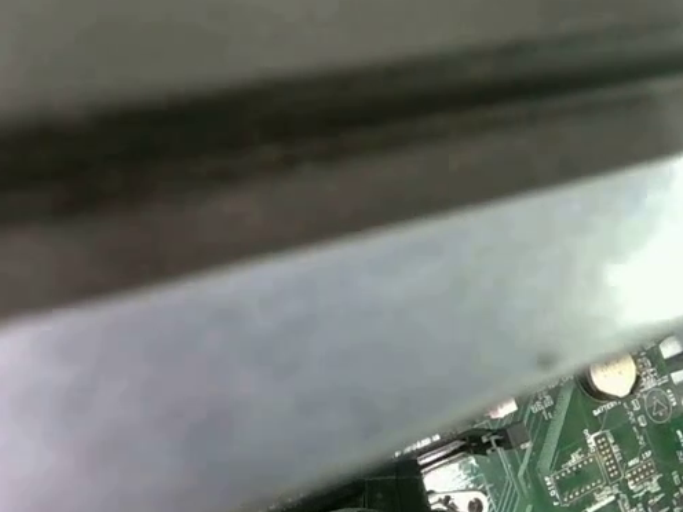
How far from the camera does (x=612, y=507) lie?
181mm

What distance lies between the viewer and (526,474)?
0.175 metres

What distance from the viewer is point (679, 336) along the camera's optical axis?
229 mm

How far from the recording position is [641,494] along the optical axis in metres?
0.185

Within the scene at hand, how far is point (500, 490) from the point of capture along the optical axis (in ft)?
0.563

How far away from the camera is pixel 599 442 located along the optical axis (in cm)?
18.6

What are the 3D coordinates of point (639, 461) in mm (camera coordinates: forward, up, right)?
(189, -74, 107)

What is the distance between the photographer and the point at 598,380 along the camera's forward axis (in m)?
0.185

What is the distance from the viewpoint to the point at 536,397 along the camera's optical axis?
18.4 cm

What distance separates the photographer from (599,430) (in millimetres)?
187
